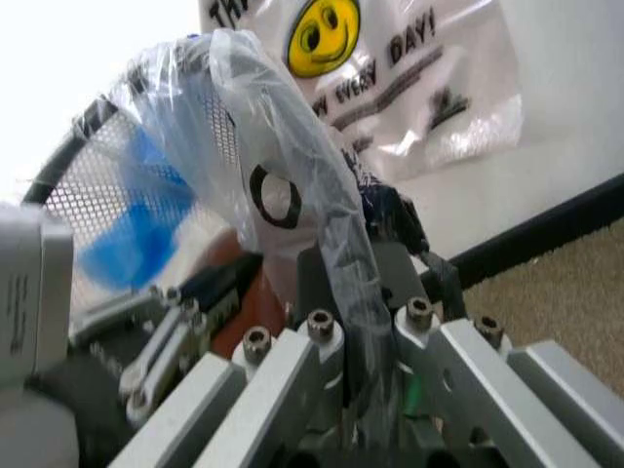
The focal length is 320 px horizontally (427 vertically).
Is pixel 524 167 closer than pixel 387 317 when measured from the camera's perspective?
No

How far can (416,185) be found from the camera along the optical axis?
1.411ft

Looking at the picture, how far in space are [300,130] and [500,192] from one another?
1.320 ft

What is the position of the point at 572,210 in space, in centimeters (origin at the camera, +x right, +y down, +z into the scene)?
(33.8, -2.5, 40.3)

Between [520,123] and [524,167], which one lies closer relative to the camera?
[520,123]

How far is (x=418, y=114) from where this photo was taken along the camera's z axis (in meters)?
0.35

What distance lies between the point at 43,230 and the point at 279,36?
0.32m

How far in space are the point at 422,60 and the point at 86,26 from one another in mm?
419

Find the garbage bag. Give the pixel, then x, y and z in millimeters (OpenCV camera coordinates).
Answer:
(283, 128), at (-9, -27, 107)

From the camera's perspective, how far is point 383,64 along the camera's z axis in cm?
33.5

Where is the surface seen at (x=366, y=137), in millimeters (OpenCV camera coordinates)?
(71, -92, 398)

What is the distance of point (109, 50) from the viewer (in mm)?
413

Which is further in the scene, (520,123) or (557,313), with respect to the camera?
(557,313)

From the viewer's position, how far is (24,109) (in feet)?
1.57

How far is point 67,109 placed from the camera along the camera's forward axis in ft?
1.53

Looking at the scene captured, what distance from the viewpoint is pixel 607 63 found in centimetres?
32.9

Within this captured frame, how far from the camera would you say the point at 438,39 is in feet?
0.99

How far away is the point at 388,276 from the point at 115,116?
149mm
